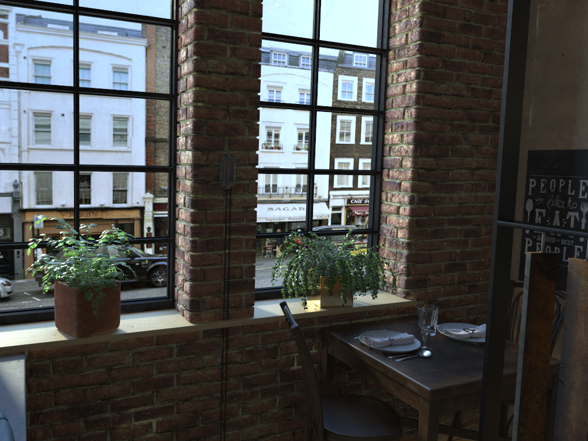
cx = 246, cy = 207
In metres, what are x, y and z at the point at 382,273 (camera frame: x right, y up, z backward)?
(0.72, -0.34, -2.65)

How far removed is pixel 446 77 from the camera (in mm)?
2705

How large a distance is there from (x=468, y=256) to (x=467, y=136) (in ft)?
2.22

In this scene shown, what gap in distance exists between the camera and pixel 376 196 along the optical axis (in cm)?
292

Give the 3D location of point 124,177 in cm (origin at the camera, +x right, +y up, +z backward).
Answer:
(-57, 14, -236)

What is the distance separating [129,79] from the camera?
7.63 ft

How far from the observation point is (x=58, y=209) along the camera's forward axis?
225cm

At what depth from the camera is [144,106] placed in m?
2.36

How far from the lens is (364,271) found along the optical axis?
107 inches

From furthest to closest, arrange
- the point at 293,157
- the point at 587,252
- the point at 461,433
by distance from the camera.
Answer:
the point at 293,157 > the point at 461,433 > the point at 587,252

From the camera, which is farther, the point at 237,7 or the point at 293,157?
the point at 293,157

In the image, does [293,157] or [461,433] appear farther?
[293,157]

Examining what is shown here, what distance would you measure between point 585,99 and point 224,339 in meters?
2.22

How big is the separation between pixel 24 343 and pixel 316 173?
63.9 inches

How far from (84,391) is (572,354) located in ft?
5.87

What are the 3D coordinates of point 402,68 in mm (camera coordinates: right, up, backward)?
(845, 753, -2732)

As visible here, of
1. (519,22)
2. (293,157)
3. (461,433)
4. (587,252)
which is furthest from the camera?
(293,157)

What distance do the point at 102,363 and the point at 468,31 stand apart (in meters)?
2.49

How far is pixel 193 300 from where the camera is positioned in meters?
2.24

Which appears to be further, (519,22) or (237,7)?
(237,7)

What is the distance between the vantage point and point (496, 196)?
1068mm

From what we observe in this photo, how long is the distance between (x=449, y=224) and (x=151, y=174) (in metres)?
1.65

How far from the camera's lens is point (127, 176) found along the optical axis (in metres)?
2.36
